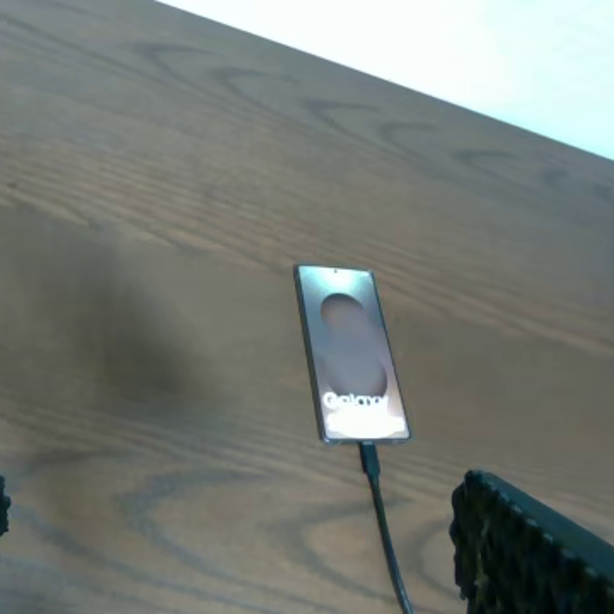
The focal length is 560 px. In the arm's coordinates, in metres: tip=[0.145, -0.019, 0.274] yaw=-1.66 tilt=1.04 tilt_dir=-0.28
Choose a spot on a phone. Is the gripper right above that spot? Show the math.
Phone: pixel (348, 350)
Going straight down, the gripper lands at: (81, 607)
Error right in the image ≈ 0.195 m
Error up in the image ≈ 0.199 m
Image right, in the arm's axes = (cos(yaw), sin(yaw)) = (cos(-1.66), sin(-1.66)) = (-0.089, -0.996)
Image up, in the arm's axes = (-sin(yaw), cos(yaw)) = (0.996, -0.089)
Move = error right × image right + error up × image up = 0.195 × (-0.089, -0.996) + 0.199 × (0.996, -0.089) = (0.181, -0.212) m
New position = tip + move = (0.145, -0.019) + (0.181, -0.212) = (0.326, -0.231) m
Distance to move = √(0.181² + (-0.212)²) = 0.279 m
Lined up (within 0.02 m)? 0.279 ≥ 0.02, so no
